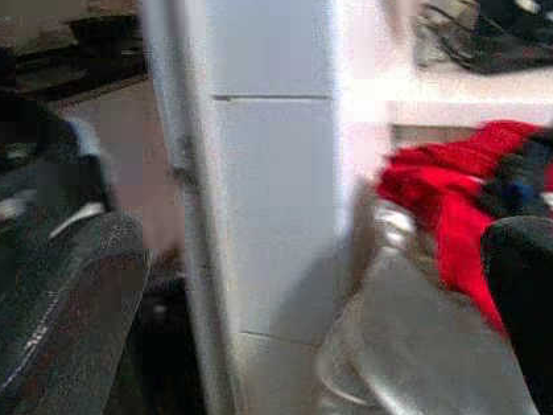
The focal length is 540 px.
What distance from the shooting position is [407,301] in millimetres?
431

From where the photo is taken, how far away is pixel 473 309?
0.377 metres

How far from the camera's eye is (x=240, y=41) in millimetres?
486

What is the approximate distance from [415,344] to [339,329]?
9.5cm

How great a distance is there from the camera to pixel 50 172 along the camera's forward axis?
16.94 inches

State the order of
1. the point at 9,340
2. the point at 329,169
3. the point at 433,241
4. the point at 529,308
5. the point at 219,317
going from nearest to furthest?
1. the point at 9,340
2. the point at 529,308
3. the point at 433,241
4. the point at 329,169
5. the point at 219,317

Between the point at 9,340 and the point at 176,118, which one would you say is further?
the point at 176,118

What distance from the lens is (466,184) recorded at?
44.4 cm

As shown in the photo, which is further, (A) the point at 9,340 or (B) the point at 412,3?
(B) the point at 412,3

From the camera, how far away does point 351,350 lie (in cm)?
47.3

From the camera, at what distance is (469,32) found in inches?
33.77

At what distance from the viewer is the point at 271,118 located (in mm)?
509

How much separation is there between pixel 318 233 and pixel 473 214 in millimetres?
178

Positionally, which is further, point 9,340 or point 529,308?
point 529,308

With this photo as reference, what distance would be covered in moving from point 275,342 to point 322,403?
5.70 inches

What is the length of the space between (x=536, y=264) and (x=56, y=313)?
7.0cm

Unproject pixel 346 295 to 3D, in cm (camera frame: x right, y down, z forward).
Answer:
(7.4, 9.3, 57.1)

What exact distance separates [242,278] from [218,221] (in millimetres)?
77

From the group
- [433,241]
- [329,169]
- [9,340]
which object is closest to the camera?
[9,340]

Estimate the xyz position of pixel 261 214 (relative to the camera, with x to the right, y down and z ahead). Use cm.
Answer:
(-1.5, 0.8, 56.1)

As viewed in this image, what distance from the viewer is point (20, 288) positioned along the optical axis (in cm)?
6.9

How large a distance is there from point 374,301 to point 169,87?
0.278 meters

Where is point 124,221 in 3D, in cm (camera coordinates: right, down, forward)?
(-2.6, 0.2, 9.2)
